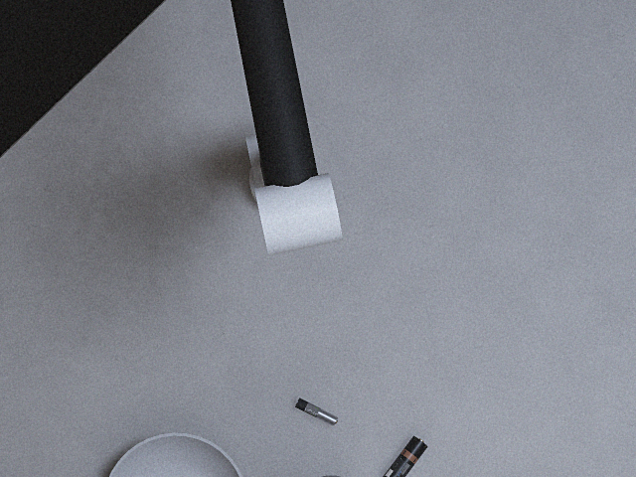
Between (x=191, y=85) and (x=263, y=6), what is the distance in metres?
0.478

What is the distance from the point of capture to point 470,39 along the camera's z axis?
1.789 meters

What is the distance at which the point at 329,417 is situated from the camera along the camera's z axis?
171.8 cm

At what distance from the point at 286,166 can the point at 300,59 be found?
52.7 centimetres

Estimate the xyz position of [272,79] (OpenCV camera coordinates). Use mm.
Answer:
(-35, -121, 1297)

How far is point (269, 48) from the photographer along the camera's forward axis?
4.279 feet

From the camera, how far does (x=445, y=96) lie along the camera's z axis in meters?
1.780

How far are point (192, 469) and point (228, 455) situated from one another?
0.054m

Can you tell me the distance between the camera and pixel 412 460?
1.704 meters

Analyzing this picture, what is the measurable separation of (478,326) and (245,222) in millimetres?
263

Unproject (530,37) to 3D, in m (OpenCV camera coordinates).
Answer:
(0.223, -0.212, 1.789)

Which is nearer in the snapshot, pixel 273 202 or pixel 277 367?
pixel 273 202

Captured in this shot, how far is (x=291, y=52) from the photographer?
51.82 inches

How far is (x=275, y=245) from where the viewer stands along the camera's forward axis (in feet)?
4.166

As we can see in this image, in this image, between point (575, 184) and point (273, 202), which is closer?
point (273, 202)

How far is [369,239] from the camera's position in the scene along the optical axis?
175.6 centimetres

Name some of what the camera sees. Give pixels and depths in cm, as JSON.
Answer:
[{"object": "battery", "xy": [406, 458], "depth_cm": 170.3}]
